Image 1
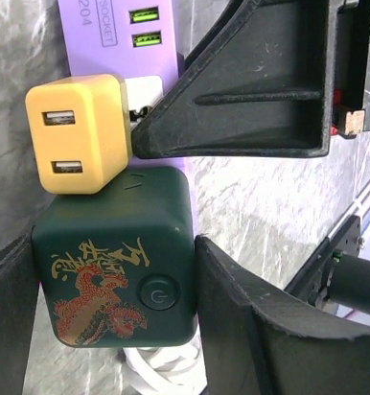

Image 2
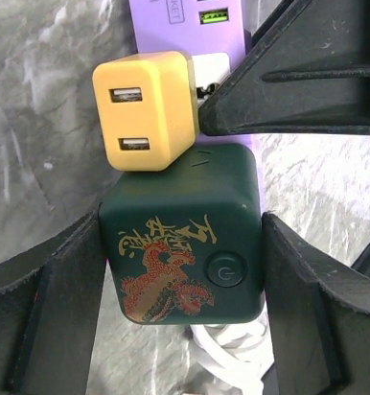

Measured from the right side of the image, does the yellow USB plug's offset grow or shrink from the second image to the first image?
grow

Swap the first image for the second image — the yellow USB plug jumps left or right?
right

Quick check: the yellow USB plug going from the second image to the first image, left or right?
left

